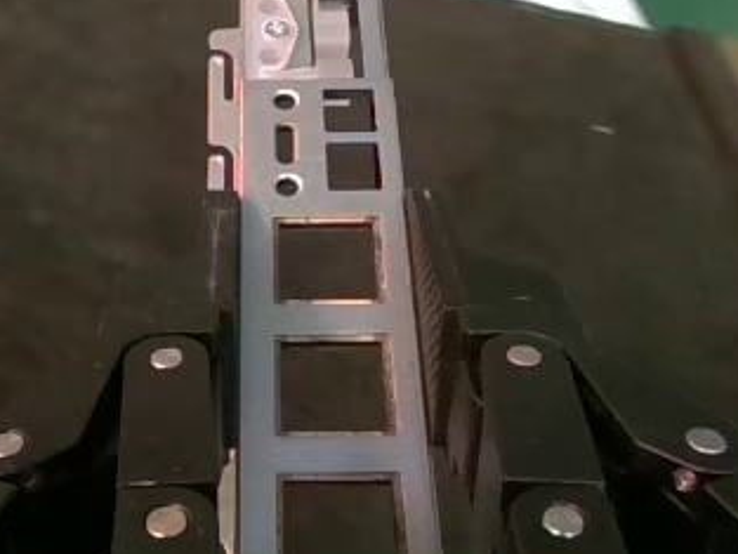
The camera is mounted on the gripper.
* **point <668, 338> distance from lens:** 11.2in
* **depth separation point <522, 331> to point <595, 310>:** 5.8in
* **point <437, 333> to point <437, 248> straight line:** 0.6in
